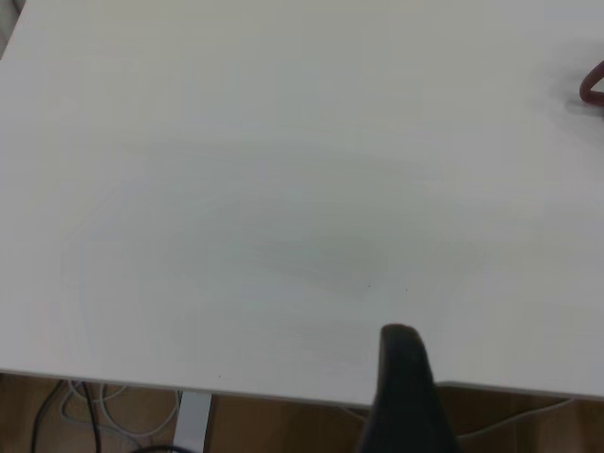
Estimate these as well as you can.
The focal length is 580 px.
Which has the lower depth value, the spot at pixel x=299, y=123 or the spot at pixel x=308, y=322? The spot at pixel x=308, y=322
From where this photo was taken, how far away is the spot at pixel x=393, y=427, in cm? 8.8 centimeters
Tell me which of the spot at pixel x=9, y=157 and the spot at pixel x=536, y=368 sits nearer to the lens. The spot at pixel x=536, y=368
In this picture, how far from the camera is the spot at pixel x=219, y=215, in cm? 51.8 centimeters
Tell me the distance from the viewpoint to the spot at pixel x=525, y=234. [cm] 51.4 centimeters
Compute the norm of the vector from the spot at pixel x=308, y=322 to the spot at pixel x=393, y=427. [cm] 39.2 centimeters
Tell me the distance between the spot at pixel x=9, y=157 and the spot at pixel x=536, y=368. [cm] 49.7 centimeters
